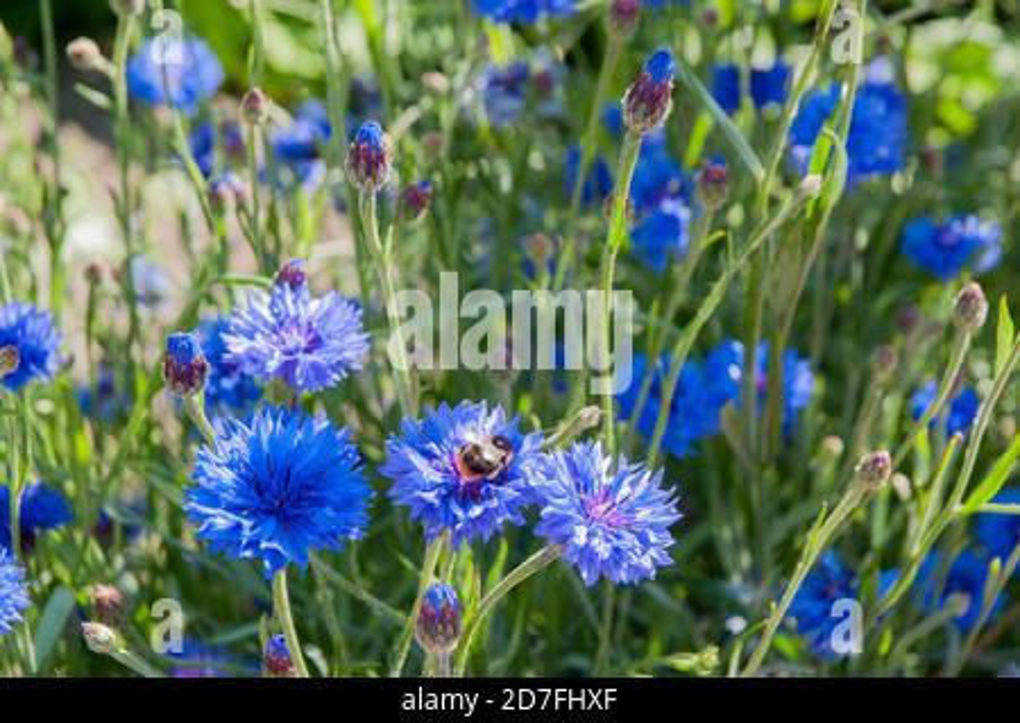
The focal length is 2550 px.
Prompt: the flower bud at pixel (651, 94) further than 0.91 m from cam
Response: No.

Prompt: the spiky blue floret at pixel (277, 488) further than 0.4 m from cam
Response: Yes.

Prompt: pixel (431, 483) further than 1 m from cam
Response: No.

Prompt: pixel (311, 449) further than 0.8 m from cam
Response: No.

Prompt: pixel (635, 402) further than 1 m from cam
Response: No.

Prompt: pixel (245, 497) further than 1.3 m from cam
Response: No.

